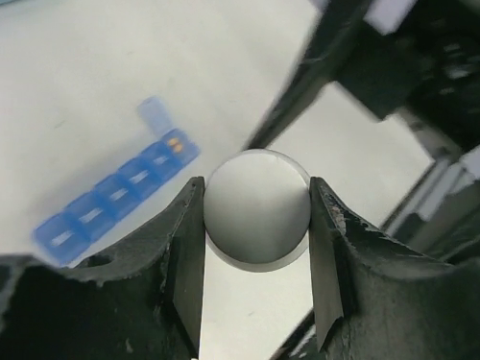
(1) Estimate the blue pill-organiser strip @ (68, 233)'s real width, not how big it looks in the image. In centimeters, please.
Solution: approximately 3.9 cm
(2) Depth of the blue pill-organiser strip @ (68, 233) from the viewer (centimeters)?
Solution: approximately 30.8 cm
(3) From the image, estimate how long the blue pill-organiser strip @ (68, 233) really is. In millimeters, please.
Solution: approximately 169 mm
